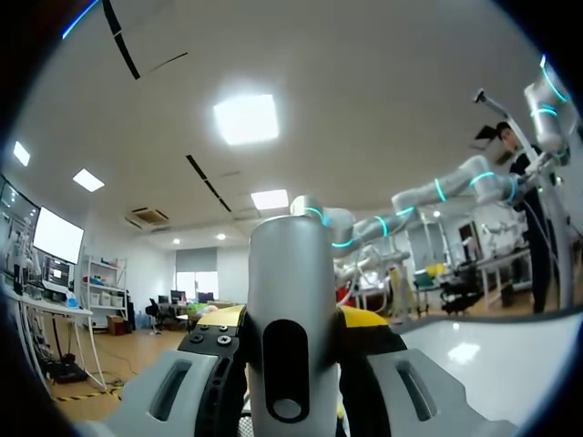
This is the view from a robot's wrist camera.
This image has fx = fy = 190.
1. Please tell me the depth of the spot at pixel [138, 219] as seen from the camera. Tell me briefly.
The depth is 3.32 m.
2. Please tell me the depth of the spot at pixel [145, 160] as seen from the camera. Tell me briefly.
The depth is 1.90 m.
3. Please tell me the depth of the spot at pixel [236, 264] as seen from the camera. Tell me briefly.
The depth is 5.31 m.
4. Please tell me the depth of the spot at pixel [228, 253] as seen from the camera. Tell me briefly.
The depth is 5.43 m.
